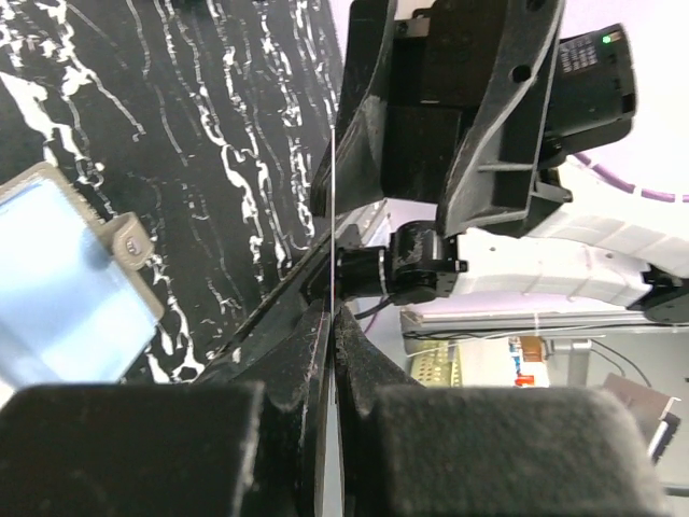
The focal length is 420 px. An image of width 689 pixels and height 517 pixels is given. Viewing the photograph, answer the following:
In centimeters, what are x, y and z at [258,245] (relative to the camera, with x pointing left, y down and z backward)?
(6.8, -1.4, -37.0)

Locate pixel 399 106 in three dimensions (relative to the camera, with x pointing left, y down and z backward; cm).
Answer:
(-3.2, -8.0, -21.6)

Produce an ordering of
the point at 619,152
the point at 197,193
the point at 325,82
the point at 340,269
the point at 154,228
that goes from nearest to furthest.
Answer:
the point at 154,228
the point at 197,193
the point at 340,269
the point at 325,82
the point at 619,152

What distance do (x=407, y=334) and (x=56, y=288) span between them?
716 mm

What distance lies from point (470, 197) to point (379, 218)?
0.58 metres

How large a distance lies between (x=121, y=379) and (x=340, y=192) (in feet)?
0.52

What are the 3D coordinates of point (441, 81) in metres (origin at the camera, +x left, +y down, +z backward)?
(-0.051, -0.088, -0.205)

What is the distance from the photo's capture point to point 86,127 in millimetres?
223

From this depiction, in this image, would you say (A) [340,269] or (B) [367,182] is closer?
(B) [367,182]

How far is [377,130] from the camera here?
8.12 inches

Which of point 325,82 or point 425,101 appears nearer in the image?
point 425,101

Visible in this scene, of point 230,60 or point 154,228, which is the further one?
point 230,60

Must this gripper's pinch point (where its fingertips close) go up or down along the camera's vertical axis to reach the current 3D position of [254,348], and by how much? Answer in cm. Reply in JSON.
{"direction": "down", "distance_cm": 5.4}

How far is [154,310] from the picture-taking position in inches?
9.72

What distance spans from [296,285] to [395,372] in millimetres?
347

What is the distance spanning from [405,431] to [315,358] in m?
0.07

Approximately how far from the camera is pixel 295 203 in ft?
1.46

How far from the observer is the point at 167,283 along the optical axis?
266 millimetres

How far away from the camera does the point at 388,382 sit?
81mm

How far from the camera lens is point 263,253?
1.237 feet

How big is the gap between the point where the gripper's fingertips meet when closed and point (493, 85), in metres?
0.11

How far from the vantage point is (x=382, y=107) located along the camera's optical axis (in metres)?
0.21

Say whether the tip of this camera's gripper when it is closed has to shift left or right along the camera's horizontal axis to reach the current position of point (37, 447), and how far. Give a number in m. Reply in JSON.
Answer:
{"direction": "left", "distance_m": 0.021}

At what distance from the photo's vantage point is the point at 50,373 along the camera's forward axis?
7.11 inches

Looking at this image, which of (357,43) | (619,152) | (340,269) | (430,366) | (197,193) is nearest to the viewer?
(357,43)

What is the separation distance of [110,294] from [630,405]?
86.7 cm

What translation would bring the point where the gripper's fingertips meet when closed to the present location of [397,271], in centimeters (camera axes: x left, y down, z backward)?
(-6.9, -0.7, -31.7)
